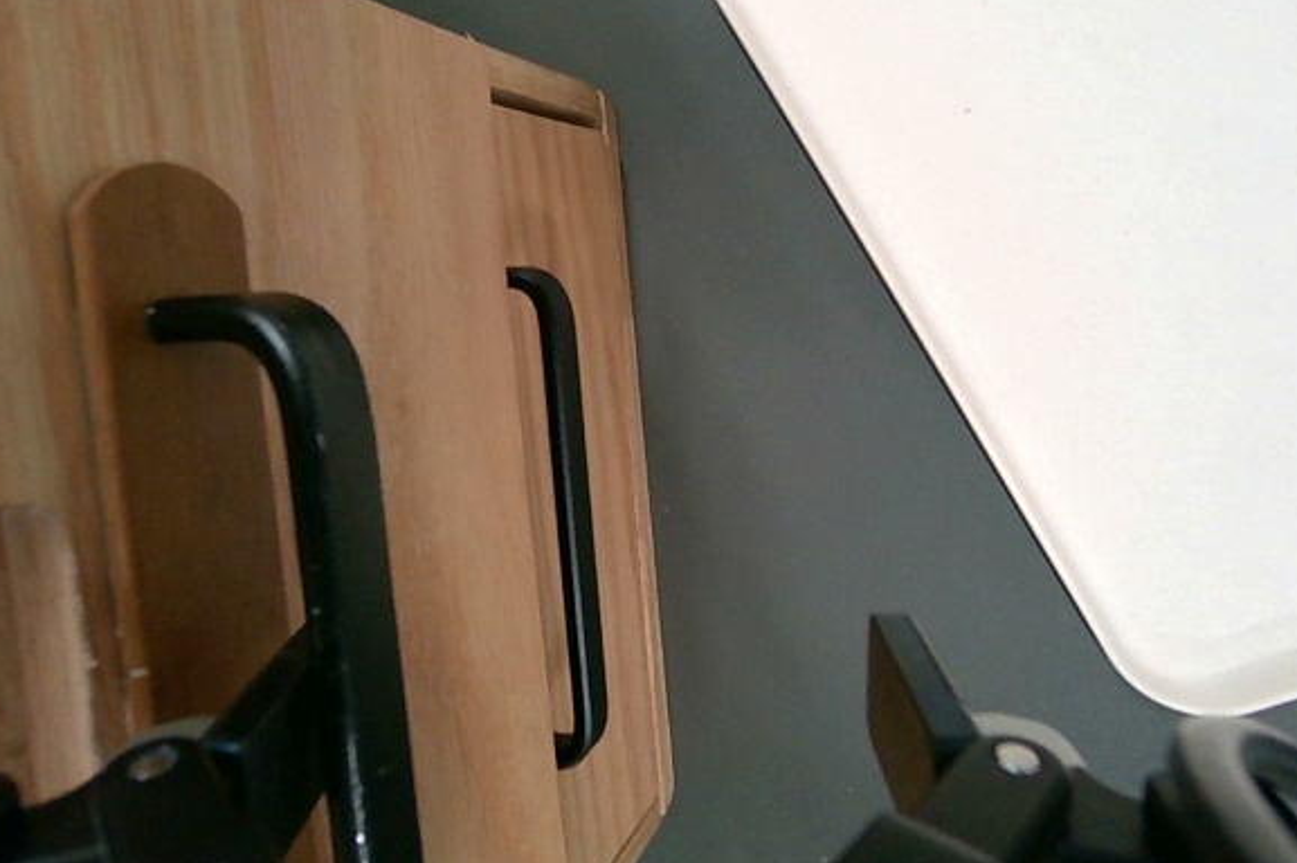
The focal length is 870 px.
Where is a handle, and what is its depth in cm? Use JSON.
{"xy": [540, 286], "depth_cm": 28.0}
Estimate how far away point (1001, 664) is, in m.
0.36
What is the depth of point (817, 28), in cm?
36.3
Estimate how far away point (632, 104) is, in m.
0.40
